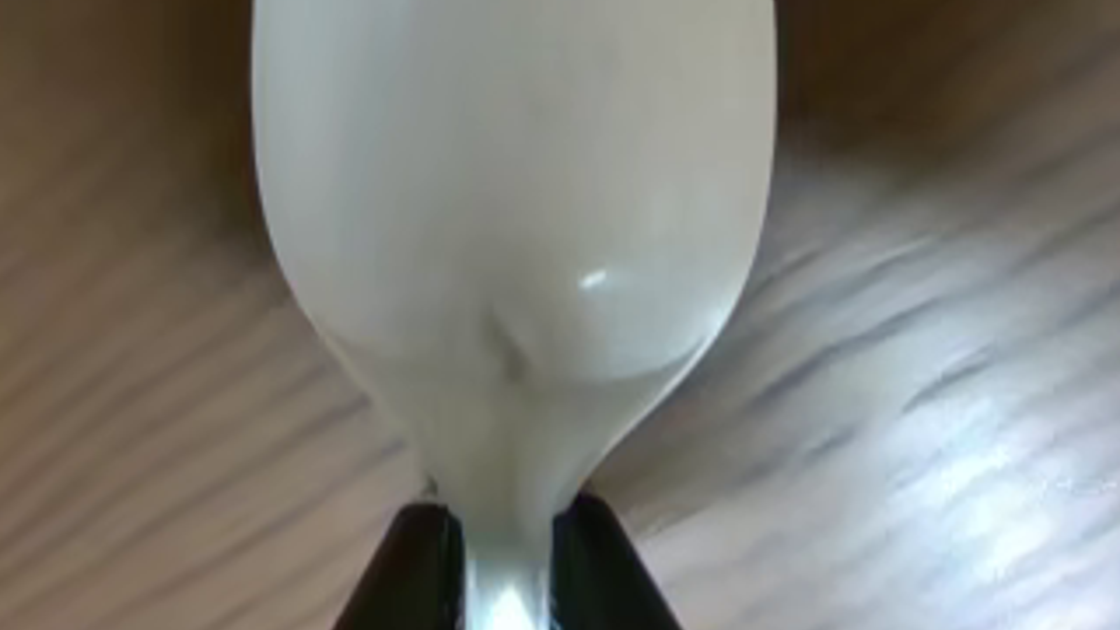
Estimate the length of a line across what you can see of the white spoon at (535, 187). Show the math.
Actual size: about 3.9 cm
Endpoints: (260, 187), (768, 187)
Size in pixels = 768 - 260 = 508 px
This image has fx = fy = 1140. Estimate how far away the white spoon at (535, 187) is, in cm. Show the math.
Depth = focal length * actual size / size in pixels = 1140 * 3.9 / 508 = 8.8 cm
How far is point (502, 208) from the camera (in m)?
0.085
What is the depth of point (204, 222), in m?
0.097
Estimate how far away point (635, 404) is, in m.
0.091
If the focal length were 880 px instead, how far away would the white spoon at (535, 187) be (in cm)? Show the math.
Depth = focal length * actual size / size in pixels = 880 * 3.9 / 508 = 6.8 cm
